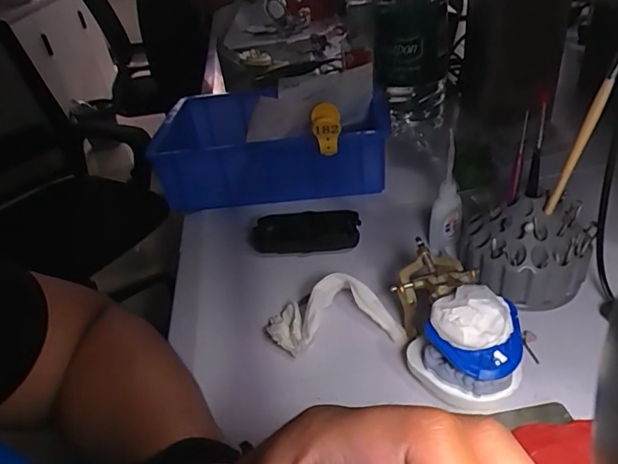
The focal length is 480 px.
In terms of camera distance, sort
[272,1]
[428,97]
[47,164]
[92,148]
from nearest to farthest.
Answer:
[428,97], [272,1], [47,164], [92,148]

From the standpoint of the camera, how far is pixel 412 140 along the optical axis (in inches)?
27.87

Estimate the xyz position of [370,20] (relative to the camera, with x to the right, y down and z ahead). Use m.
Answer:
(0.091, -0.312, 0.702)

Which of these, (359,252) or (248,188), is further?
(248,188)

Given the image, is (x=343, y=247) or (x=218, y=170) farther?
(x=218, y=170)

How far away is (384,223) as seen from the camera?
0.544m

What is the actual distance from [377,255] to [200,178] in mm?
244

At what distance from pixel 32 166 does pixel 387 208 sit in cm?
131.7

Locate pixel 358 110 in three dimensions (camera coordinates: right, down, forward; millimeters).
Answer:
(66, -162, 632)

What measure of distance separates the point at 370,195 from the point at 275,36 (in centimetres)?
94.3

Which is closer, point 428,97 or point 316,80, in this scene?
point 316,80

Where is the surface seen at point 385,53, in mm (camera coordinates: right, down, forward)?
(104, -243, 648)

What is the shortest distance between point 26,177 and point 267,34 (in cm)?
86.8

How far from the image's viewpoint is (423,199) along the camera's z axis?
0.560m

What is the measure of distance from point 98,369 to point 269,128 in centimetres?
32.3

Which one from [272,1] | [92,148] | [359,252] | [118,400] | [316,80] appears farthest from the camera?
[92,148]

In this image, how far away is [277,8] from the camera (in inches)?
49.32

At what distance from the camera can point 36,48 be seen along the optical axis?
7.727ft

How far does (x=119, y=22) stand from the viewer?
208.4 cm

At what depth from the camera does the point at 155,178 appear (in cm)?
129.3

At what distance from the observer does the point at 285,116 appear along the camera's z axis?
54.1 centimetres

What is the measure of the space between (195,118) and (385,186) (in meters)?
0.317

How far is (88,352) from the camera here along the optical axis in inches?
13.25
